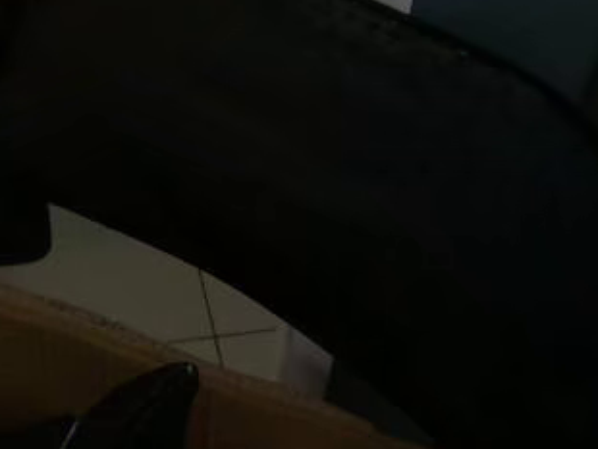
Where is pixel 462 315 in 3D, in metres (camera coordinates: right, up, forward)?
(0.081, -0.045, 0.384)

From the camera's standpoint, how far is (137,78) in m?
0.459

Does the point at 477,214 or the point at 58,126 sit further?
the point at 58,126

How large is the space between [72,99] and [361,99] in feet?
0.600

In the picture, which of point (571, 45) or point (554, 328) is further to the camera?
point (571, 45)

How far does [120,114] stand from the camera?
0.468 m

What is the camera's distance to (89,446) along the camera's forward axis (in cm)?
8.2

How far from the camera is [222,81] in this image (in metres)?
0.435

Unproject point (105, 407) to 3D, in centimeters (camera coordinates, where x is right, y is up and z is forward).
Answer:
(-2.2, -2.1, 9.0)

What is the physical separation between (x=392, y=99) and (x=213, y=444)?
21.0 cm

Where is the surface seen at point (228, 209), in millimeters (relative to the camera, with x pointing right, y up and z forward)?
(-38, 8, 444)

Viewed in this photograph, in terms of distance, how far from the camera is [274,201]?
43.0 centimetres

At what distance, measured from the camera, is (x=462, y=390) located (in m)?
0.387

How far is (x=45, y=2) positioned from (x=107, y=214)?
129mm

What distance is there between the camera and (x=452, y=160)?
1.250 ft

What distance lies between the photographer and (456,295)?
385 millimetres

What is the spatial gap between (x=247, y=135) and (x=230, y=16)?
6.3cm

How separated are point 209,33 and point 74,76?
94mm

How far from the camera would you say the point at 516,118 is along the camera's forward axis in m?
0.368

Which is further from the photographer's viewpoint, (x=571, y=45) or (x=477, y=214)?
(x=571, y=45)

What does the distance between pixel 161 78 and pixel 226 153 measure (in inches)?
2.27
